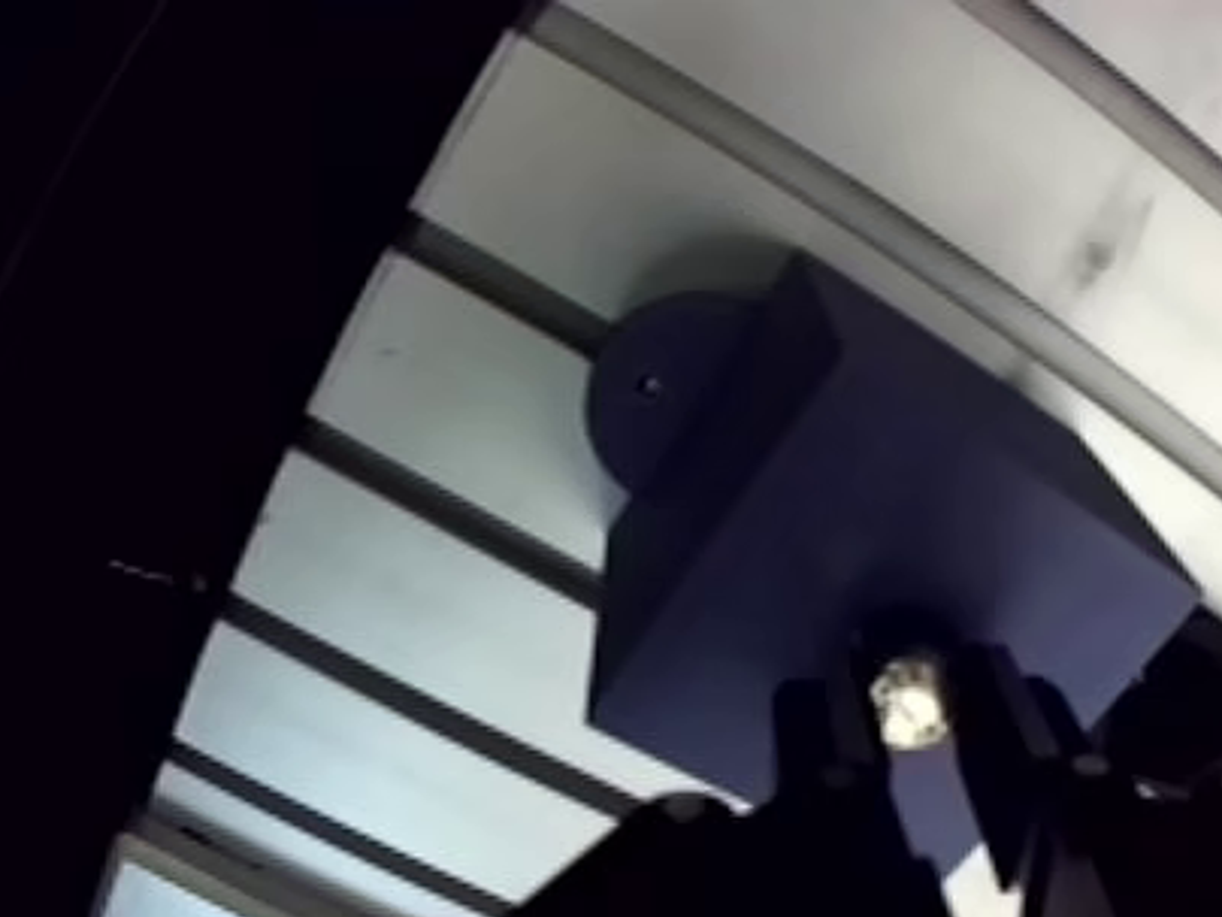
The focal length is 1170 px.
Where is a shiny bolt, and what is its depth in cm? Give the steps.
Position in the image: (911, 694)
Edges: (898, 657), (919, 749)
Span in the image = sqrt((919 - 898)^2 + (749 - 657)^2) = 94 px
Physical span: about 1.4 cm
Distance from the camera = focal length * physical span / span in the image = 1170 * 1.4 / 94 = 17.4 cm
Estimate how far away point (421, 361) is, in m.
0.231
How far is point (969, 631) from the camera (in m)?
0.180
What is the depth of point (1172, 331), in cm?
23.0
